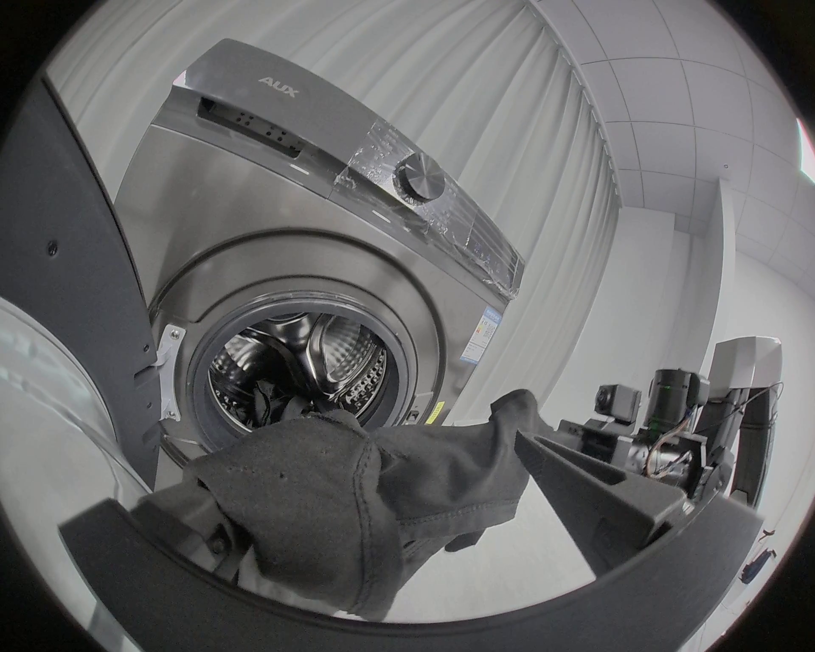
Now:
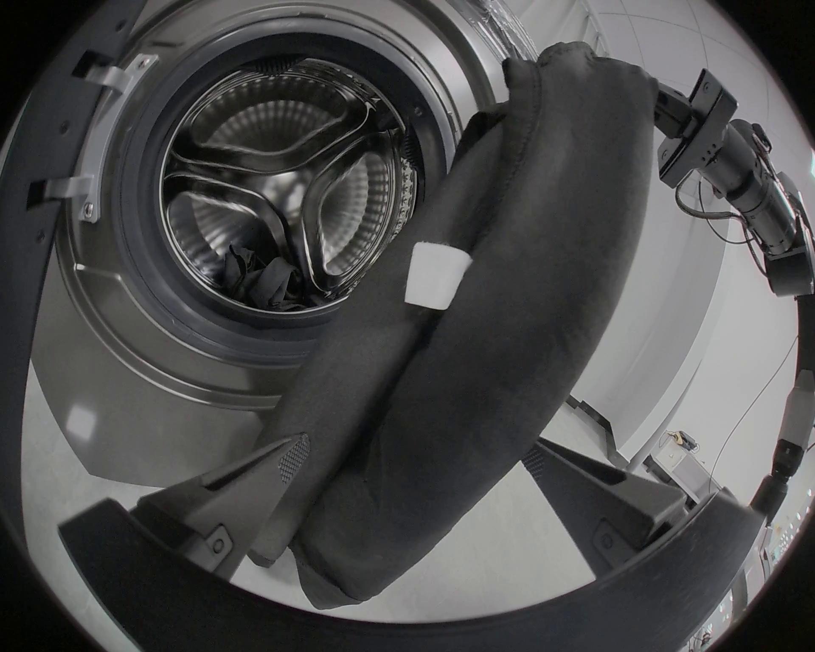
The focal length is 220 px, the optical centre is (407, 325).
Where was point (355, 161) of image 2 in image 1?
hidden
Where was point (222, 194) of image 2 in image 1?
[244, 330]
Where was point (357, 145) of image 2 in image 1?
hidden
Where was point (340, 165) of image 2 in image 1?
hidden
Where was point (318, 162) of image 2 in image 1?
hidden
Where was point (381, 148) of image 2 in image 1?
hidden
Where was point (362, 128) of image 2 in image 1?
hidden
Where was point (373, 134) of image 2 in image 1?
hidden
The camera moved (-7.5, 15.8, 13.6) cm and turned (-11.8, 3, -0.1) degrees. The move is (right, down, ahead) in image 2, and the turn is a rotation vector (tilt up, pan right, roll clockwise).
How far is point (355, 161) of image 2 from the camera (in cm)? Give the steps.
Same point in image 1: hidden, so can't triangulate
Depth: about 39.5 cm
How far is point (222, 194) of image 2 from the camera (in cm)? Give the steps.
Same point in image 1: (244, 330)
Lens distortion: too large to triangulate
Depth: about 28.9 cm
